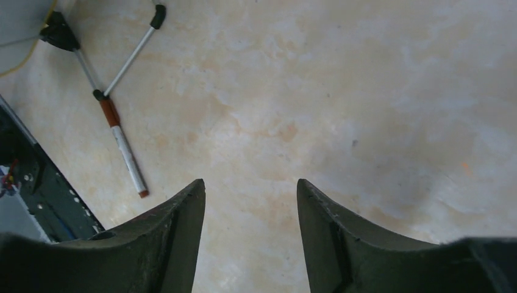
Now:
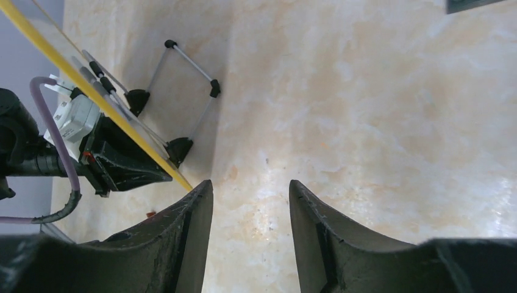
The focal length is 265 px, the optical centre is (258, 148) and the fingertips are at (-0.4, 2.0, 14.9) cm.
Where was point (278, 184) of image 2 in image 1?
[359, 183]
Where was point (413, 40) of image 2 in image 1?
out of view
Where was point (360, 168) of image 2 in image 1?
[508, 227]
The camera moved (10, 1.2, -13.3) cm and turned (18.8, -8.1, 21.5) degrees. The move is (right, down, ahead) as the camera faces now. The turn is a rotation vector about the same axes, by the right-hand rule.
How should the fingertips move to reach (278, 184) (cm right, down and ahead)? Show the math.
In image 1: (359, 183)
Lens distortion: small
With the camera's turn undone = (359, 183) rotated by (-18.8, 8.1, -21.5) degrees = (439, 227)
Disparity in x = 439 − 278 = 161 px
Pixels from centre = 439 − 258 = 181 px
Depth = (focal length × move right − pixels from centre × move ahead) ÷ disparity = (265 × 10 − 181 × (-13.3)) ÷ 161 = (2650 − (-2407.3)) ÷ 161 = 5057.3 ÷ 161 = 31.4 cm
Right of the camera = (x − centre x) × depth ÷ focal length = (278 − 258) × 31.4 ÷ 265 = 2.4 cm
Down from the camera = (y − centre y) × depth ÷ focal length = (184 − 148) × 31.4 ÷ 265 = 4.3 cm
Offset = (right, down, depth) − fingertips = (2.4, 4.3, 31.4) − (-0.4, 2.0, 14.9) = (2.8, 2.3, 16.5) cm
Between the fingers? no
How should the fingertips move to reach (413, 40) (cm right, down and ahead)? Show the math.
In image 1: out of view, so can't triangulate
Estimated depth ≈ 23.7 cm
Right of the camera ≈ 14.1 cm
Down from the camera ≈ -9.8 cm
Offset = (right, down, depth) − fingertips = (14.1, -9.8, 23.7) − (-0.4, 2.0, 14.9) = (14.5, -11.8, 8.8) cm
Between the fingers? no
